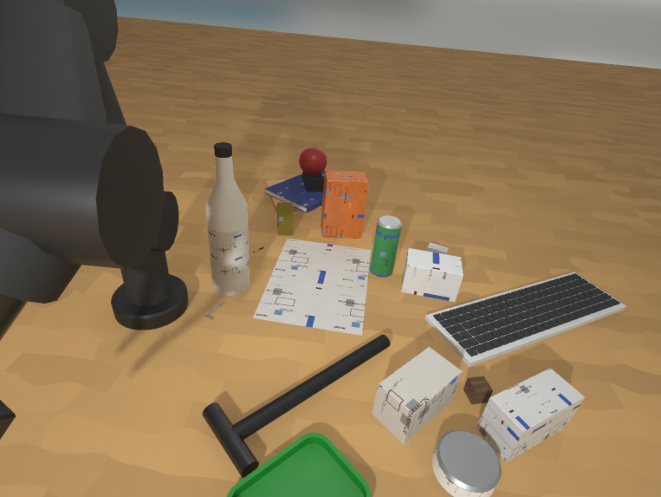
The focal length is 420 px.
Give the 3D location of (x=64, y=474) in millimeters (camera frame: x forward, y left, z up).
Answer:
(529, 339, -288)

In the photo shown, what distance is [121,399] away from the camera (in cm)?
62.6

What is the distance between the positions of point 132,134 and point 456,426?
0.594m

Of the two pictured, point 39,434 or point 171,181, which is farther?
point 171,181

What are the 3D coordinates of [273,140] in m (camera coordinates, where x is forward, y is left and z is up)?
(1.631, 0.225, 0.423)

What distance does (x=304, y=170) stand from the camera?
1.173 metres

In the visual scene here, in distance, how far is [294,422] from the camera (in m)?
0.618

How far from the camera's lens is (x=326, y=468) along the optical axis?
562 mm

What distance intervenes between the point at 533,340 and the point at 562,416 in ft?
0.660

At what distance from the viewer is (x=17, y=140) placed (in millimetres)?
256

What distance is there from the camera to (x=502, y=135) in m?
1.934

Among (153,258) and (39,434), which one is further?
(153,258)

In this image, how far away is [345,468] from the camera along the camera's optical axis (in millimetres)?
557

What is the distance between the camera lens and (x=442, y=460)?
0.553 metres

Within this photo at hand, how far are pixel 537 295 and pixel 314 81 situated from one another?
6.990 ft

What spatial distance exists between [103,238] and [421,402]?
47.3cm
